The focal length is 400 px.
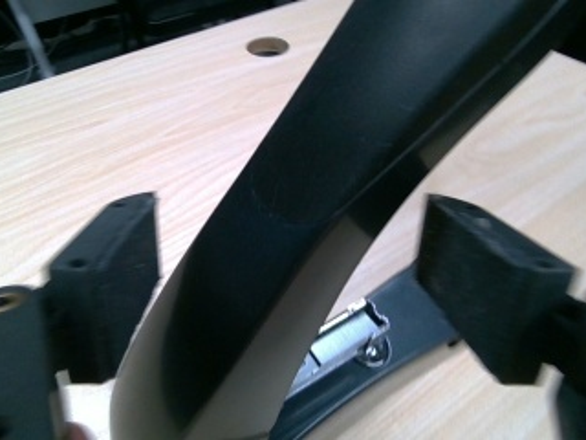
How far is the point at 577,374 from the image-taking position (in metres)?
0.071

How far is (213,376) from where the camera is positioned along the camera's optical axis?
82 millimetres

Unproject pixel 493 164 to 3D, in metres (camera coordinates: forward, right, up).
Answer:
(0.338, 0.163, 0.046)

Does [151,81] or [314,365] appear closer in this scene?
[314,365]

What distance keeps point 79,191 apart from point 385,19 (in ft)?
0.934

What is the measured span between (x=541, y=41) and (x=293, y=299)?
0.252 ft

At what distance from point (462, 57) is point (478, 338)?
0.195ft

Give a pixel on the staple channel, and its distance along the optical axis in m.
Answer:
[350,336], 0.213 m

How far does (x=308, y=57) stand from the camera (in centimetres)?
44.5

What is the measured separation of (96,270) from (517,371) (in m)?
0.082

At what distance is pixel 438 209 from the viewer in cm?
10.0

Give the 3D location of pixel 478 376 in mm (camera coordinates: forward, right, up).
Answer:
(224, 101, -85)

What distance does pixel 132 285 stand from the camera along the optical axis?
82 mm

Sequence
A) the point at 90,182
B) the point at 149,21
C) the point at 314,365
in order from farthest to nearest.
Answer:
the point at 149,21 → the point at 90,182 → the point at 314,365

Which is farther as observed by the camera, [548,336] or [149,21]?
[149,21]

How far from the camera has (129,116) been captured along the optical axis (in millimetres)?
368

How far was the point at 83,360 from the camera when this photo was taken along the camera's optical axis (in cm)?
7.0

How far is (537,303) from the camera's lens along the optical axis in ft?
0.250
